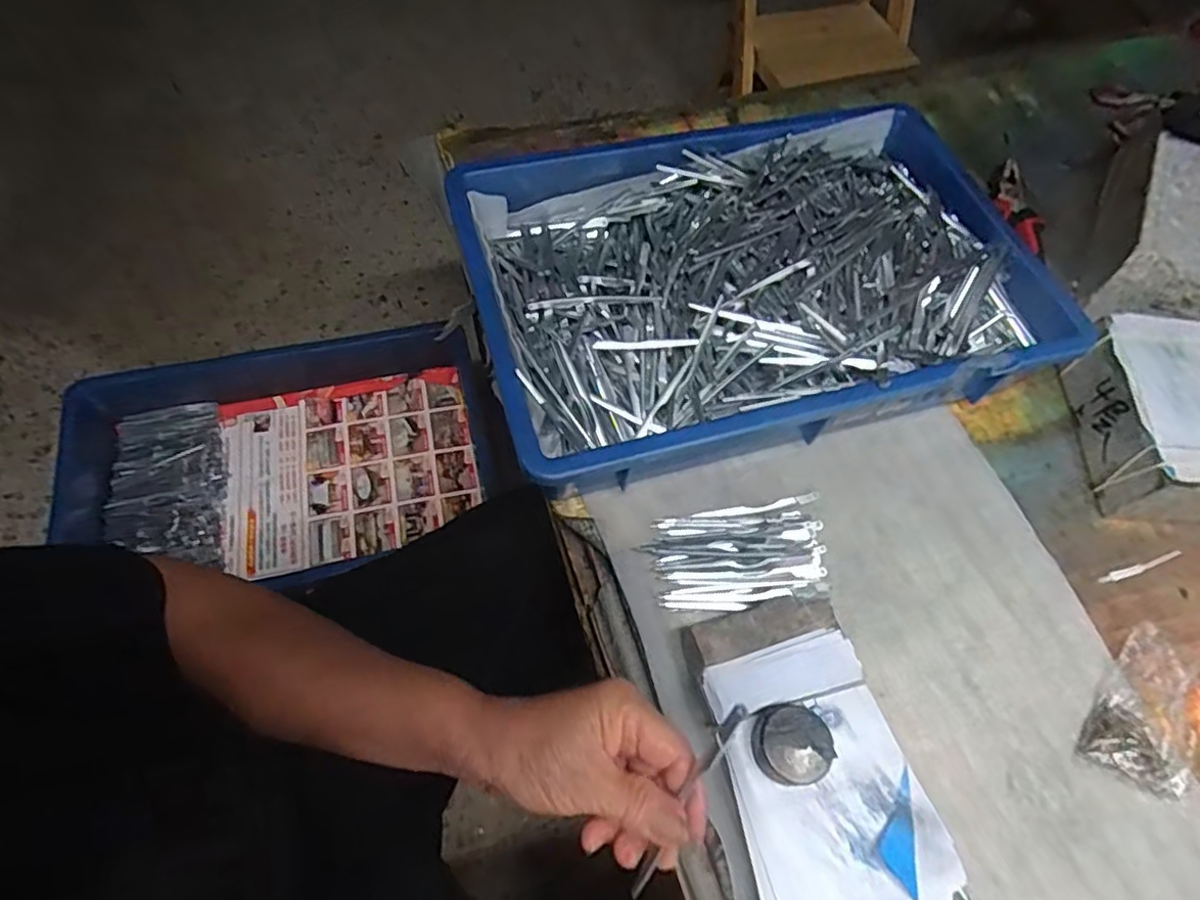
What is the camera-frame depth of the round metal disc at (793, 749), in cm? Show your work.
Opposite edges: (751, 744), (834, 744)
Real span across the line of sight: about 4.4 cm
Span in the image = 834 - 751 = 83 px
Focal length: about 650 px
Depth = focal length * real span / span in the image = 650 * 4.4 / 83 = 34.5 cm
